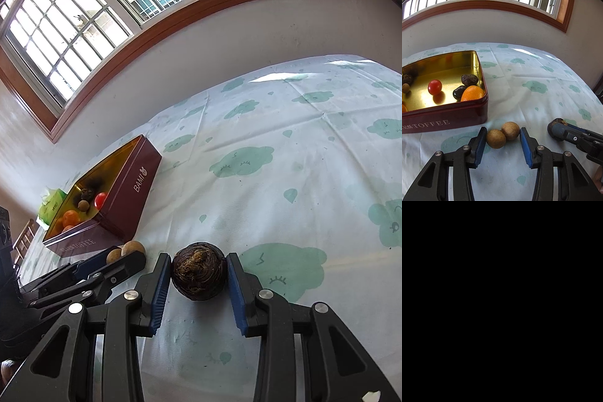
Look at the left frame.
Prompt: If I'm looking through this camera, how far away is the spot at pixel <234, 258>? Give it in m. Roughly is fine. Answer in JSON.
Response: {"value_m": 0.11}

Prompt: What's the straight distance from the green tissue pack located at <52, 203> over to the tablecloth located at <322, 139>? Give it in m. Roughly is fine. Answer in JSON.
Response: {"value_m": 0.69}

Prompt: Depth to the tablecloth located at <322, 139>, please. Give it in m. Roughly is fine. Answer in JSON.
Response: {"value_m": 0.15}

